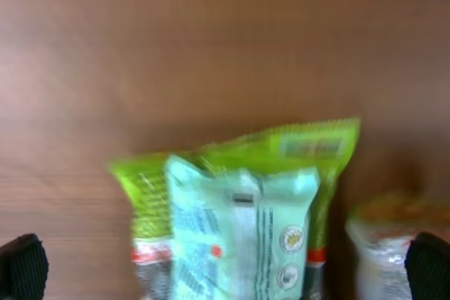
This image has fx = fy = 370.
Operator: Would you be wrong to say the green packet at [296, 146] is in neither the centre nor the right of the picture?
Robot: Yes
Operator: To reach the green packet at [296, 146] from the image centre, should the gripper move towards or away from the image's left edge?
Robot: Away from
